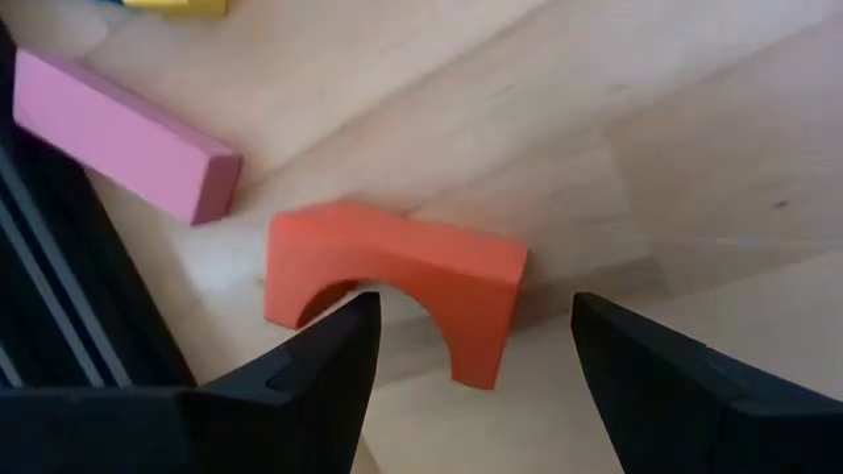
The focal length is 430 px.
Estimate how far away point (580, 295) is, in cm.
10.4
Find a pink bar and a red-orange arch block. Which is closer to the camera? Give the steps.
Pink bar: at (125, 132), depth: about 12.5 cm
Red-orange arch block: at (395, 279), depth: about 10.1 cm
Comparison: 10.1 < 12.5
Answer: red-orange arch block
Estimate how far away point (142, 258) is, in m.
0.156
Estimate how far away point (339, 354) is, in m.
0.074
